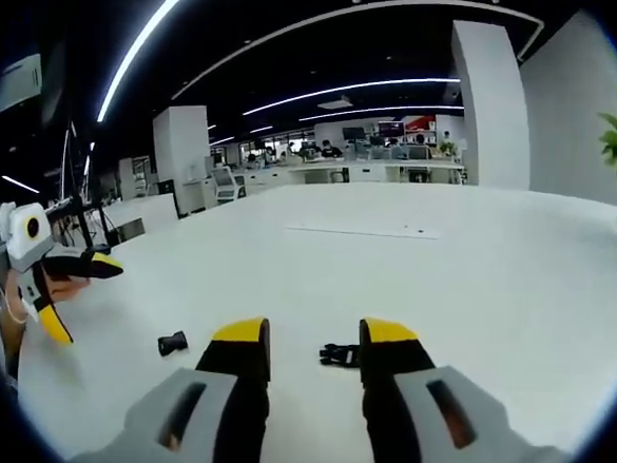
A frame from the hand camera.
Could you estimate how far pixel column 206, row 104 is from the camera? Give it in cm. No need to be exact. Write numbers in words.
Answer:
Four hundred twenty-seven centimetres
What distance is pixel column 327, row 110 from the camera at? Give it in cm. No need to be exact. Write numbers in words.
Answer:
Four hundred seventy-seven centimetres
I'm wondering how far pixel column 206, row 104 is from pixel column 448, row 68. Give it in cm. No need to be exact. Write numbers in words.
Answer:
Five hundred twenty-two centimetres
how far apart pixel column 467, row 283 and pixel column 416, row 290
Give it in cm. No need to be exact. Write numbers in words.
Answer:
Six centimetres
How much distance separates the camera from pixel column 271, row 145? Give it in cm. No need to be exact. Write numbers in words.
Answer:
Five hundred twelve centimetres
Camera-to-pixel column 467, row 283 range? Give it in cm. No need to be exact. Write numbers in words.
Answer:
Eighteen centimetres
